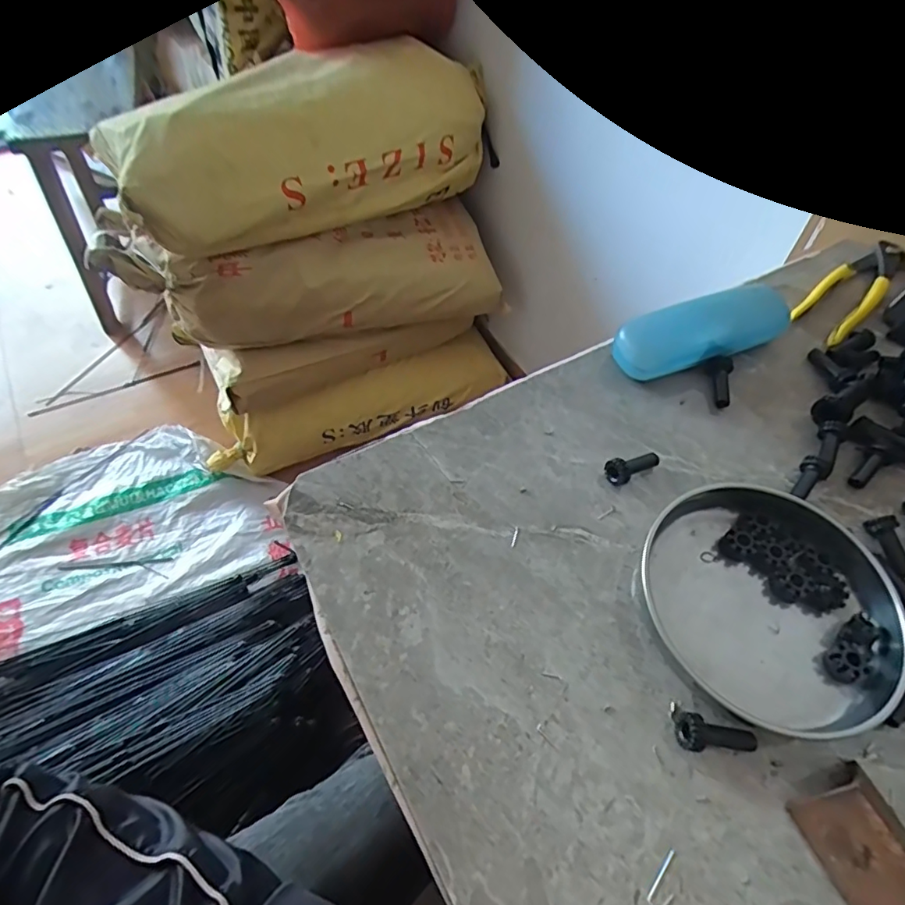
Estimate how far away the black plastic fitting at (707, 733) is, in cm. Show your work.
Edge pixels: (671, 718), (757, 747)
True size ≈ 4.7 cm
Size in pixels = √((757 - 671)² + (747 - 718)²) = 91 px
Focal length ≈ 530 px
Distance from the camera = focal length × true size / size in pixels = 530 × 4.7 / 91 = 27.4 cm
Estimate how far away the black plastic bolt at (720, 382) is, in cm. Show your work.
Edge pixels: (721, 355), (716, 408)
True size ≈ 4.0 cm
Size in pixels = √((721 - 716)² + (408 - 355)²) = 53 px
Distance from the camera = focal length × true size / size in pixels = 530 × 4.0 / 53 = 40.0 cm
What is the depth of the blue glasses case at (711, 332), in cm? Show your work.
Edge pixels: (612, 358), (787, 304)
True size ≈ 14.3 cm
Size in pixels = √((787 - 612)² + (358 - 304)²) = 183 px
Distance from the camera = focal length × true size / size in pixels = 530 × 14.3 / 183 = 41.4 cm
